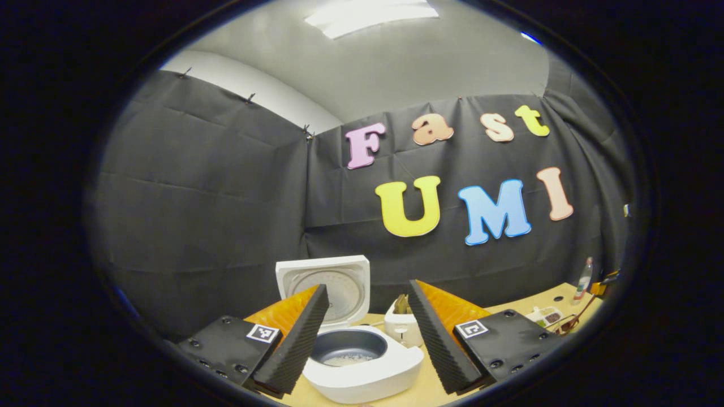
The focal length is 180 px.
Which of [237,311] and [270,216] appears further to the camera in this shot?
[270,216]

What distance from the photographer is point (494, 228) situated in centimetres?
69.8

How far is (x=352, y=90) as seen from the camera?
2259 mm

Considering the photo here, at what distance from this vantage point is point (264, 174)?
101.3 centimetres

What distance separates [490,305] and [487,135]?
104.5cm

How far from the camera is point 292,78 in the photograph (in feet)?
6.205

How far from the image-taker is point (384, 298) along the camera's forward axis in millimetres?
878

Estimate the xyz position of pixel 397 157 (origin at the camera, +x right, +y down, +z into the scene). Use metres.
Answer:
(0.209, -0.343, 1.053)

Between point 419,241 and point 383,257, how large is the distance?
0.732ft

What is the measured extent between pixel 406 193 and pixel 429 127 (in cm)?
50.8

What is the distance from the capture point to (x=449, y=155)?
0.886 m

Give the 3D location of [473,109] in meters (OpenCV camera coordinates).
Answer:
(0.702, -0.706, 0.831)

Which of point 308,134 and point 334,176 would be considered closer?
point 334,176

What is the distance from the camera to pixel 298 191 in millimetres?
1260

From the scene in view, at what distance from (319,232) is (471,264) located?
0.942 meters

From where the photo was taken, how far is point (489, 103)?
766 millimetres

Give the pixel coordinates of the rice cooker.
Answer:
(362, 362)

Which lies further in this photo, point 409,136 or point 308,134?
point 308,134
